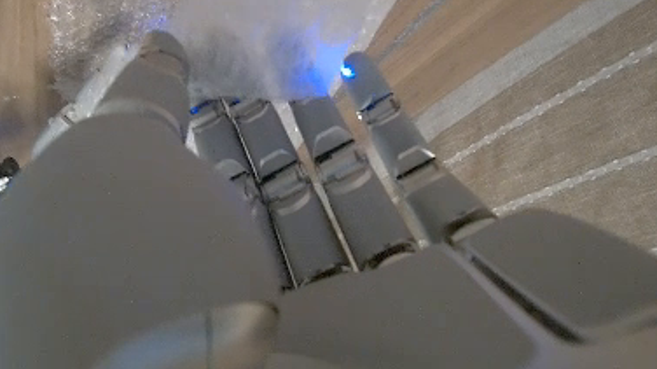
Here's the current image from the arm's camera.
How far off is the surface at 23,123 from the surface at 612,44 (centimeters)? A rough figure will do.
73cm
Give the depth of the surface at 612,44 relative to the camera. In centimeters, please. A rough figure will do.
58cm
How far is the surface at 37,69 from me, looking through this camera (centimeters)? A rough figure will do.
30cm
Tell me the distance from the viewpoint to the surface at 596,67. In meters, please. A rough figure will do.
0.60m
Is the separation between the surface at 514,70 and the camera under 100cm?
yes
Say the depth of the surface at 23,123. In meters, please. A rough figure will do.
0.37m
